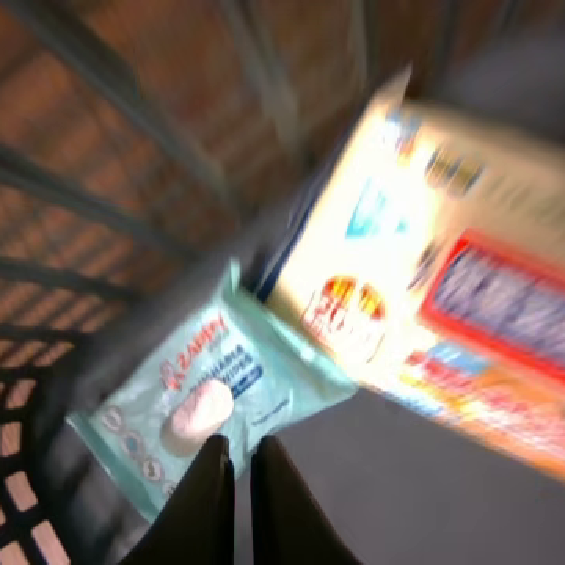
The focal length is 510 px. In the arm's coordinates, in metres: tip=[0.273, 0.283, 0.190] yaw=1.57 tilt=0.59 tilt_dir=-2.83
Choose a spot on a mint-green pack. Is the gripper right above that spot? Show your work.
Mint-green pack: at (236, 377)
Spot straight below the gripper: (297, 389)
Error right in the image ≈ -0.028 m
Error up in the image ≈ 0.005 m
Image right, in the arm's axes = (cos(yaw), sin(yaw)) = (cos(1.57), sin(1.57)) = (0.001, 1.000)
Image up, in the arm's axes = (-sin(yaw), cos(yaw)) = (-1.000, 0.001)
Move = error right × image right + error up × image up = -0.028 × (0.001, 1.000) + 0.005 × (-1.000, 0.001) = (-0.005, -0.028) m
New position = tip + move = (0.273, 0.283) + (-0.005, -0.028) = (0.268, 0.255) m
Length of the move = √((-0.005)² + (-0.028)²) = 0.028 m
Lined up (within 0.02 m)? 0.028 ≥ 0.02, so no
